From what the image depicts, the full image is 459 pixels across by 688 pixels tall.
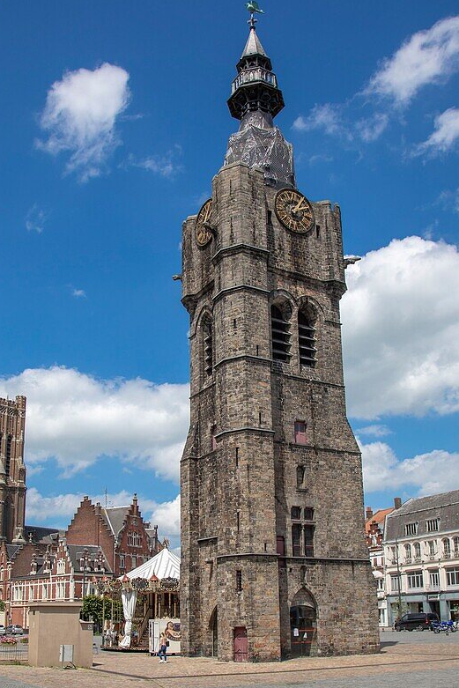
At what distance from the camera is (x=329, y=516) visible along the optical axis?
128ft

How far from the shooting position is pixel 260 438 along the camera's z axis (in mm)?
36379

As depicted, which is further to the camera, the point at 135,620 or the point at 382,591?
the point at 382,591

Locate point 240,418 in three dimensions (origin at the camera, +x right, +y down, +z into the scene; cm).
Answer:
(55, 361, 3656)

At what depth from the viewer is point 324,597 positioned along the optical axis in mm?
37353

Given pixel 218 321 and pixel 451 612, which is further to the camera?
pixel 451 612

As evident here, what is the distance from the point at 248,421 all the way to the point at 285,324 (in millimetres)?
7158

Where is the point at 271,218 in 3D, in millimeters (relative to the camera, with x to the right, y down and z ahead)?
(2337, -6899, 42219)

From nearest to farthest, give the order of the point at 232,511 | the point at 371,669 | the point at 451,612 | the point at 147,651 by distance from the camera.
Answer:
the point at 371,669 → the point at 232,511 → the point at 147,651 → the point at 451,612

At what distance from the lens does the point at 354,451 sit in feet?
134

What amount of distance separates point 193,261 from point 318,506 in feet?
53.5

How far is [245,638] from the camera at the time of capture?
33.7 metres

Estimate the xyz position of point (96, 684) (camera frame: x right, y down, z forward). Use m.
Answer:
(-4.08, 10.42, 22.98)

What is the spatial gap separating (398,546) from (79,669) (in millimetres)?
53741

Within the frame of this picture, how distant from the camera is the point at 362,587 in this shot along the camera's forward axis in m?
38.7

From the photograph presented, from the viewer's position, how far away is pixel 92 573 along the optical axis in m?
78.1

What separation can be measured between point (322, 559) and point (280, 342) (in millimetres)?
11467

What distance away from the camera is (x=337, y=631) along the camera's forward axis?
1467 inches

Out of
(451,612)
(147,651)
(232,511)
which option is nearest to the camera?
(232,511)

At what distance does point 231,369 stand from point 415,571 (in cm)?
4559

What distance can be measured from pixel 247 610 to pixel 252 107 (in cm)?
3165

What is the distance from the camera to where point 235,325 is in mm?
38363

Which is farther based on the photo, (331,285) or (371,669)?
(331,285)
